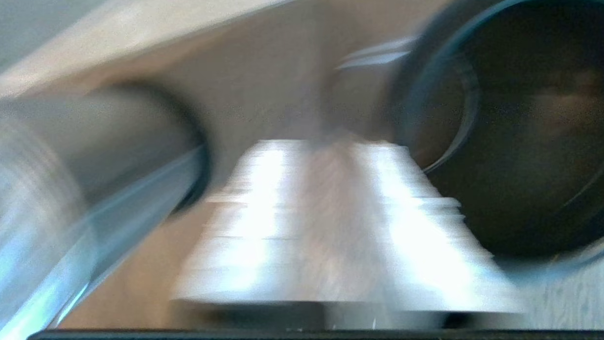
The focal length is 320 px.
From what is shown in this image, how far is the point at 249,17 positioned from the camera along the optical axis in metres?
0.489

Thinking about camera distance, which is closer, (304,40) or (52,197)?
(52,197)

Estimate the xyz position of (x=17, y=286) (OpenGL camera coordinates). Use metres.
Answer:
(-0.195, -0.080, -0.213)

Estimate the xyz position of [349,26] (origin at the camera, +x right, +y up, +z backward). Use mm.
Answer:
(76, 228, -498)

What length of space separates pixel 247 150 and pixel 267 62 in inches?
5.70

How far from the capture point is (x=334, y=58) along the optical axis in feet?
1.660

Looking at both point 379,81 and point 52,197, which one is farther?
point 379,81

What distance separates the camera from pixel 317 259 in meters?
0.563

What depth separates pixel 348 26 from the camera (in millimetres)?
498

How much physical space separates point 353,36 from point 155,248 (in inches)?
19.47

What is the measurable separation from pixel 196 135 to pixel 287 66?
7.18 inches

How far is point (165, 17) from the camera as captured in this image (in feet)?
1.585

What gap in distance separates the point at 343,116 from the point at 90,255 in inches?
15.45

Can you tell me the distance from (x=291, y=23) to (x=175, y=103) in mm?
223

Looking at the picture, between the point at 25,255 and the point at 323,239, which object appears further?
the point at 323,239

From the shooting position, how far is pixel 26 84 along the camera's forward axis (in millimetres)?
493

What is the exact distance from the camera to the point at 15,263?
213 mm

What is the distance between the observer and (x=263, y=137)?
0.524 metres

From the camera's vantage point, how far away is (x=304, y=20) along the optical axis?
0.493 m

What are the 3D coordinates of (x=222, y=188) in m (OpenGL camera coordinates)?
(-0.135, -0.031, -0.533)

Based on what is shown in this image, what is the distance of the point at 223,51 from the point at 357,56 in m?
0.214
